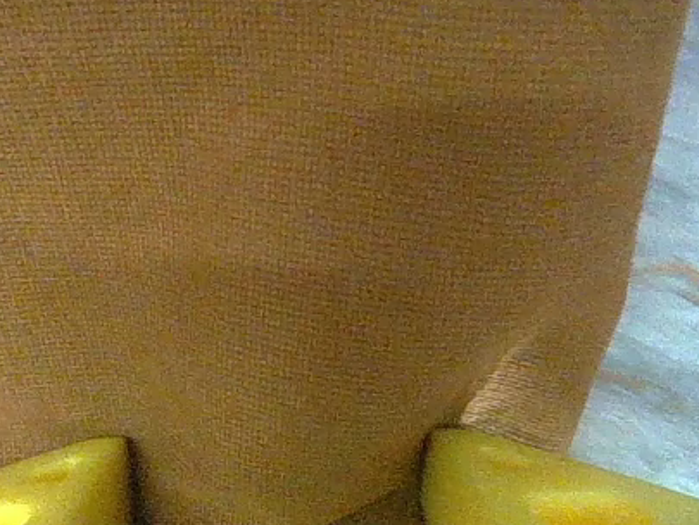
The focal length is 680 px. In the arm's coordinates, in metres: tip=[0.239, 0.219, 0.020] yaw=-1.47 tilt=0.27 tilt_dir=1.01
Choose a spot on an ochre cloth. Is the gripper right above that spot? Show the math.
Ochre cloth: at (209, 130)
Going straight down, the gripper lands at: (279, 465)
Offset right in the image: about -0.005 m
Offset up in the image: about 0.048 m
Image right, in the arm's axes = (cos(yaw), sin(yaw)) = (cos(-1.47), sin(-1.47)) = (0.101, -0.995)
Image up, in the arm's axes = (-sin(yaw), cos(yaw)) = (0.995, 0.101)
Move = offset right * image right + offset up * image up = -0.005 * (0.101, -0.995) + 0.048 * (0.995, 0.101) = (0.047, 0.010) m
Target = tip + move = (0.239, 0.219) + (0.047, 0.010) = (0.286, 0.229) m
Length of the move = sqrt(0.047^2 + 0.010^2) = 0.048 m
Lined up (within 0.02 m)? 0.048 >= 0.02, so no
